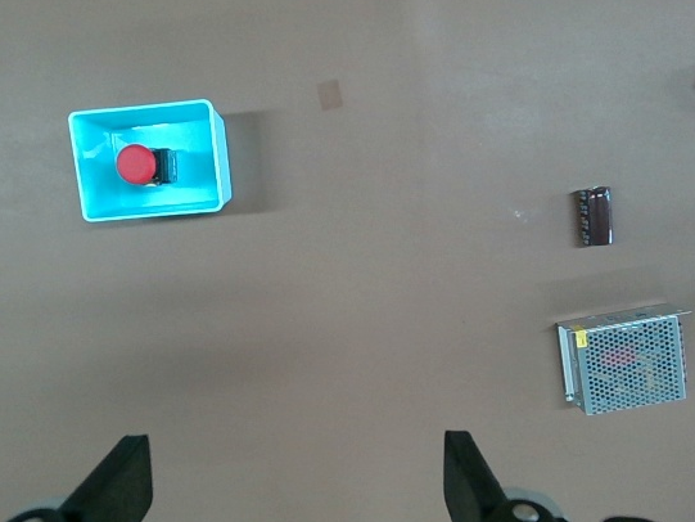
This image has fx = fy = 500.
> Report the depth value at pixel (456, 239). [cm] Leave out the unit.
56.4
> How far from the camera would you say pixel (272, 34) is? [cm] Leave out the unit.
52.9
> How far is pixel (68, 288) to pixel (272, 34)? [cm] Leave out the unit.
37.3
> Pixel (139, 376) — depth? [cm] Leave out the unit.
58.8
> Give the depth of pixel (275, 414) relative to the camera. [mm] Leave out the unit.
595
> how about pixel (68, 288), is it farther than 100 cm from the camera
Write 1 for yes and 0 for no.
0
